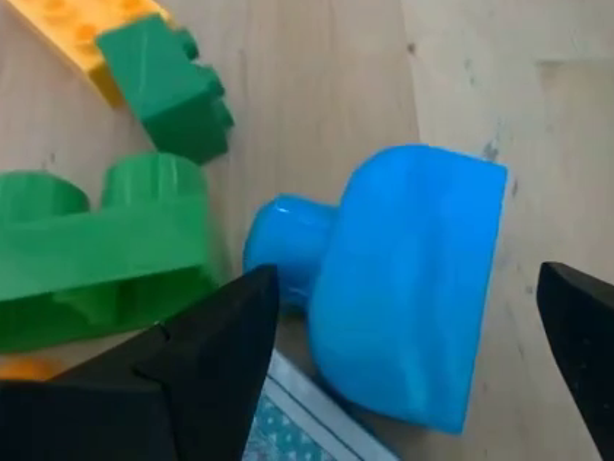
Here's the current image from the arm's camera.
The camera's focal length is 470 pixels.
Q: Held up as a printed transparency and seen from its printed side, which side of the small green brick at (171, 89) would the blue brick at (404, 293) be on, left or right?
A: right
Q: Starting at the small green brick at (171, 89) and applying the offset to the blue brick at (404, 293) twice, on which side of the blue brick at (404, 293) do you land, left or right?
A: right
